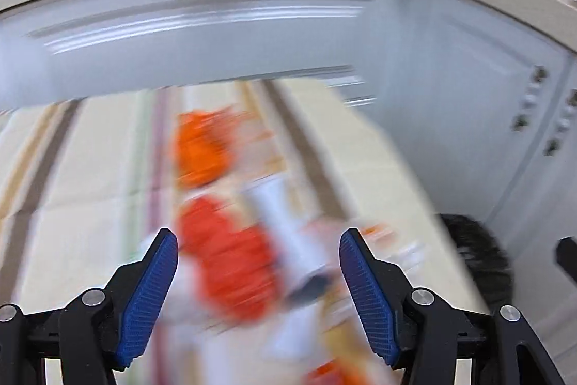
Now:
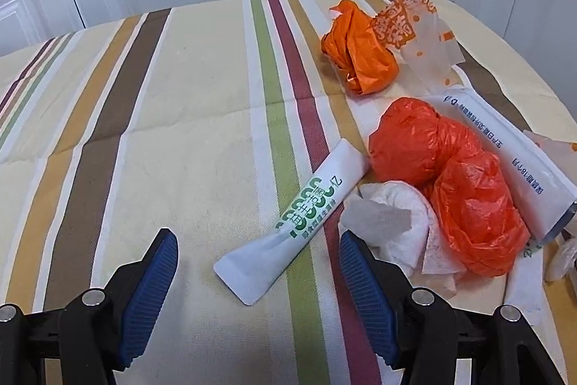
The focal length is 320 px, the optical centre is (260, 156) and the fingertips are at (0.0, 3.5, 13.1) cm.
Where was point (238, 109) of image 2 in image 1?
[113, 196]
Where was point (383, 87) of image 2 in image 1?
[214, 178]
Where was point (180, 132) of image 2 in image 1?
[74, 213]
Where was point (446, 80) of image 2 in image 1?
[267, 169]
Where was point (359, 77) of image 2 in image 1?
[192, 173]
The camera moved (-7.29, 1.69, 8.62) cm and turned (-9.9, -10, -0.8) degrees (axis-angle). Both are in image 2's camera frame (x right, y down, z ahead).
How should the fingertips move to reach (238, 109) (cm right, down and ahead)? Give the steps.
In image 1: (113, 196)
Lens distortion: too large to triangulate
Depth by eye ~ 20.6 cm
Right of the camera = (x - centre x) * depth / focal length = (238 - 260) * 20.6 / 320 = -1.4 cm
Down from the camera = (y - centre y) * depth / focal length = (109 - 156) * 20.6 / 320 = -3.0 cm
From the fingertips = (right, down, depth) - fingertips = (-1.4, -3.0, 20.6) - (0.0, 3.5, 13.1) = (-1.4, -6.5, 7.5) cm
Between the fingers? no
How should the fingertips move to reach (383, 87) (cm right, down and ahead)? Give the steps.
In image 1: (214, 178)
Lens distortion: too large to triangulate
Depth by eye ~ 19.7 cm
Right of the camera ~ 8.1 cm
Down from the camera ~ -4.6 cm
From the fingertips = (right, down, depth) - fingertips = (8.1, -4.6, 19.7) - (0.0, 3.5, 13.1) = (8.1, -8.1, 6.6) cm
Between the fingers? no
